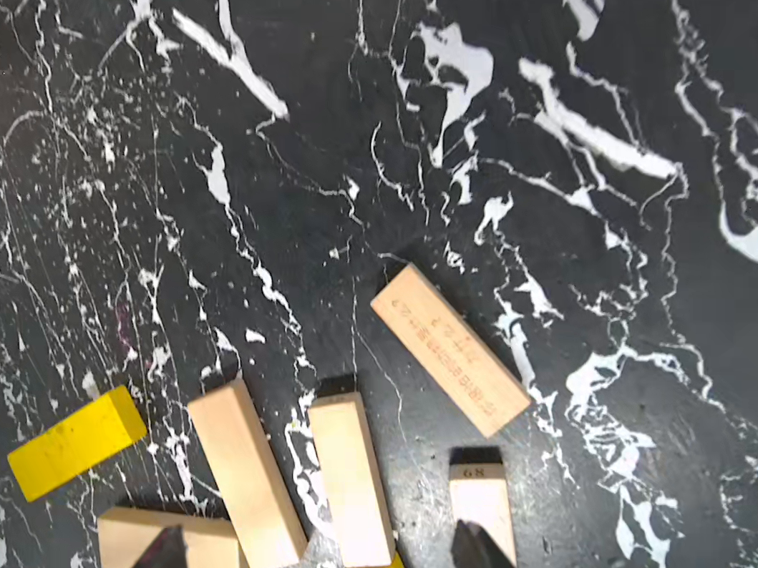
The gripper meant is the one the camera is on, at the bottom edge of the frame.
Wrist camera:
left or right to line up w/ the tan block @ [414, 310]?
Right
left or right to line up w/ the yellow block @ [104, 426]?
Left
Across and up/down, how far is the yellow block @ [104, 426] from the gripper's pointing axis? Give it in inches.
Left: 4.9 in, down: 4.0 in
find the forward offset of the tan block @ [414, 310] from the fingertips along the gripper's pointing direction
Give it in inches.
4.8 in
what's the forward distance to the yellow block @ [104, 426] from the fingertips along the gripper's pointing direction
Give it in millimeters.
141 mm
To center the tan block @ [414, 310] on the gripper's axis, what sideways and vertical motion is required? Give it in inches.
Right: 1.5 in, down: 0.8 in
